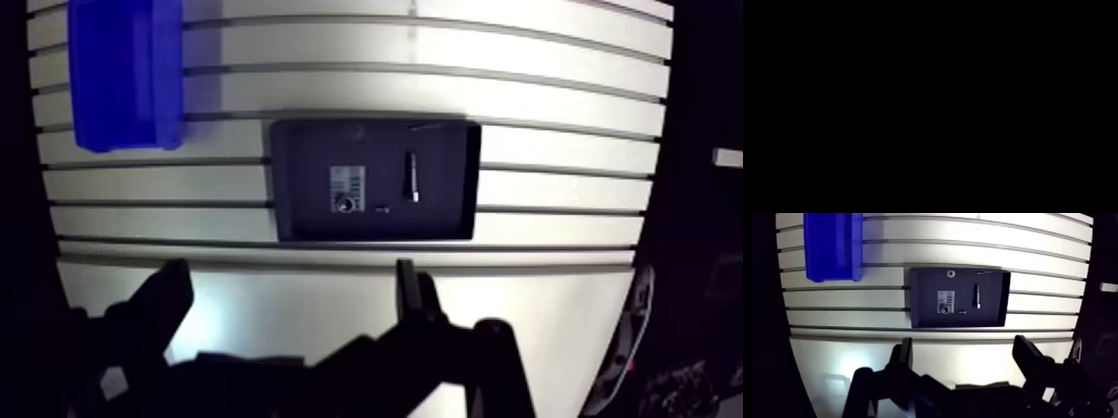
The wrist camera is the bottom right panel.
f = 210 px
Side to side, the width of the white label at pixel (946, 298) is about 3.7 cm.
